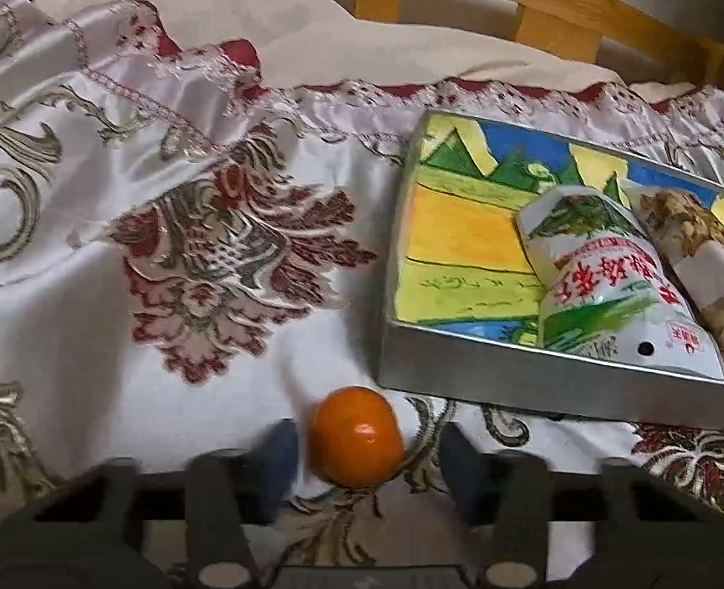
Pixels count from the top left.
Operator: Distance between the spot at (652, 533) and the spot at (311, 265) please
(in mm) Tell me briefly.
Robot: The distance from the spot at (652, 533) to the spot at (311, 265) is 192 mm.
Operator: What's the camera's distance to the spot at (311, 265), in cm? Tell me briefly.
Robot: The spot at (311, 265) sits 23.2 cm from the camera.
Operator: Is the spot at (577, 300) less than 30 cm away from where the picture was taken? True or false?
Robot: True
